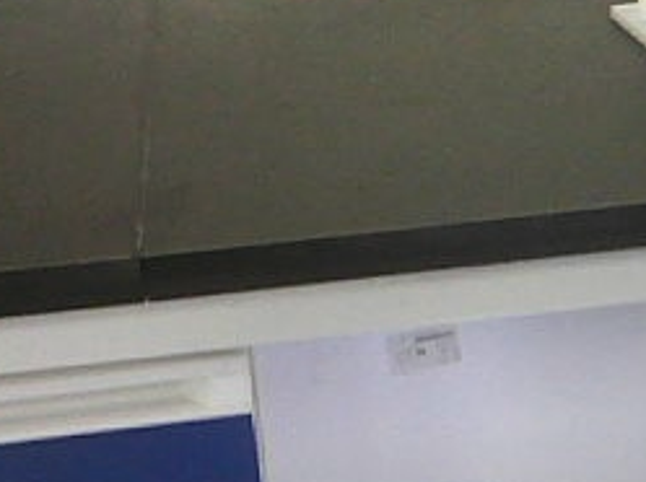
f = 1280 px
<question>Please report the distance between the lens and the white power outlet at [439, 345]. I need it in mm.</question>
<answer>1069 mm</answer>
